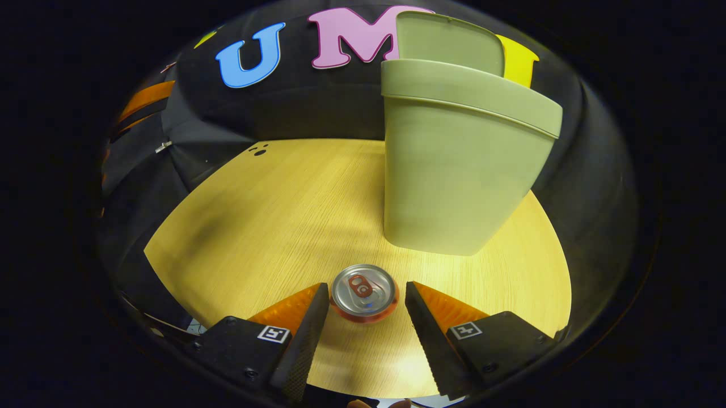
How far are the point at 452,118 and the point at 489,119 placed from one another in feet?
0.110

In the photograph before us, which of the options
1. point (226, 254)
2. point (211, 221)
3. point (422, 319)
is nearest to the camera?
point (422, 319)

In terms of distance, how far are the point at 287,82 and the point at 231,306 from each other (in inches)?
26.28

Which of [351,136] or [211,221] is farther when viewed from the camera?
[351,136]

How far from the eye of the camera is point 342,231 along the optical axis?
30.8 cm

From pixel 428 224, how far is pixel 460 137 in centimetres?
13.1

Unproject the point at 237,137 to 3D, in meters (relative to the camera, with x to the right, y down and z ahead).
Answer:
(-0.576, -0.381, 0.620)

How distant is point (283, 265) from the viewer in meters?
0.258

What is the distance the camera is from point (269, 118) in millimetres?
549

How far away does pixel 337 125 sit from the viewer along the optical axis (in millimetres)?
561

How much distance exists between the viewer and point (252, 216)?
0.345 meters

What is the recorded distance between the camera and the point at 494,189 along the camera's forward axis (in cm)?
15.1

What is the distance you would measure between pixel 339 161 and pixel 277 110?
359 millimetres

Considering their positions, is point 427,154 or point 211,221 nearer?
point 427,154

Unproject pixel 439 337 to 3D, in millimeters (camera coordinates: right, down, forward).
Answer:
(40, 75, 65)

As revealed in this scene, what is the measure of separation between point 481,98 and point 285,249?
34.0cm

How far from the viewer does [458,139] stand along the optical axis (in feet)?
0.425

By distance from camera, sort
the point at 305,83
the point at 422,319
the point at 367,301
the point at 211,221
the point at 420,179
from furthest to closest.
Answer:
the point at 305,83, the point at 211,221, the point at 420,179, the point at 367,301, the point at 422,319

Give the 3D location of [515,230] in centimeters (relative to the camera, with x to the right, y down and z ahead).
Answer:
(31.0, 4.6, 26.9)

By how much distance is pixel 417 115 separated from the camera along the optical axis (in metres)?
0.128

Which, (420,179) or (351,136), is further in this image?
(351,136)

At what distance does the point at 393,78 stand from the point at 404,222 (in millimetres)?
193

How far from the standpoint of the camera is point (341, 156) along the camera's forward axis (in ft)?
1.698
